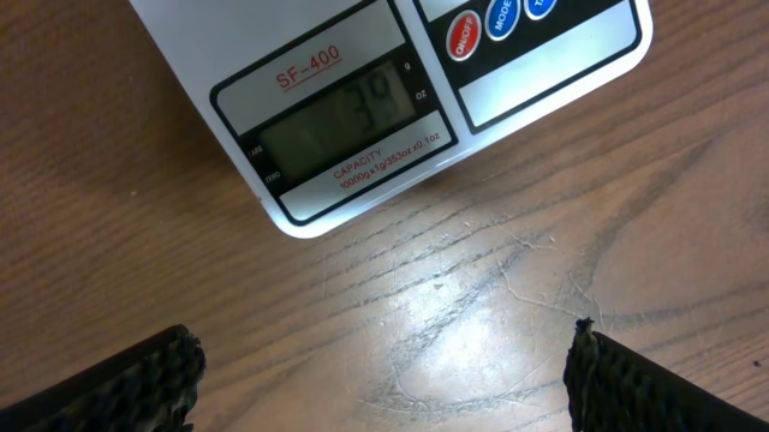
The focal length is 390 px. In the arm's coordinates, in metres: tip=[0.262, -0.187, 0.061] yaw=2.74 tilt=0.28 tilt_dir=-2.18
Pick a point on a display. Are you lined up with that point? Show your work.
Display: at (321, 133)
Going straight down, the gripper lands at: (375, 263)
Gap right in the picture ≈ -0.019 m
Gap up in the picture ≈ 0.054 m
Picture right, in the arm's axes = (cos(yaw), sin(yaw)) = (cos(2.74), sin(2.74)) = (-0.920, 0.391)
Picture up, in the arm's axes = (-sin(yaw), cos(yaw)) = (-0.391, -0.920)
Move = gap right × picture right + gap up × picture up = -0.019 × (-0.920, 0.391) + 0.054 × (-0.391, -0.920) = (-0.004, -0.057) m
New position = tip + move = (0.262, -0.187) + (-0.004, -0.057) = (0.258, -0.244) m
Length of the move = √((-0.004)² + (-0.057)²) = 0.057 m
Lined up (within 0.02 m)? 0.057 ≥ 0.02, so no
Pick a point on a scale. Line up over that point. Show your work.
Scale: at (351, 91)
Going straight down, the gripper lands at: (375, 263)
Gap right in the picture ≈ -0.008 m
Gap up in the picture ≈ 0.067 m
Picture right, in the arm's axes = (cos(yaw), sin(yaw)) = (cos(2.74), sin(2.74)) = (-0.920, 0.391)
Picture up, in the arm's axes = (-sin(yaw), cos(yaw)) = (-0.391, -0.920)
Move = gap right × picture right + gap up × picture up = -0.008 × (-0.920, 0.391) + 0.067 × (-0.391, -0.920) = (-0.019, -0.065) m
New position = tip + move = (0.262, -0.187) + (-0.019, -0.065) = (0.243, -0.252) m
Length of the move = √((-0.019)² + (-0.065)²) = 0.068 m
Lined up before the move (within 0.02 m)? 0.068 ≥ 0.02, so no
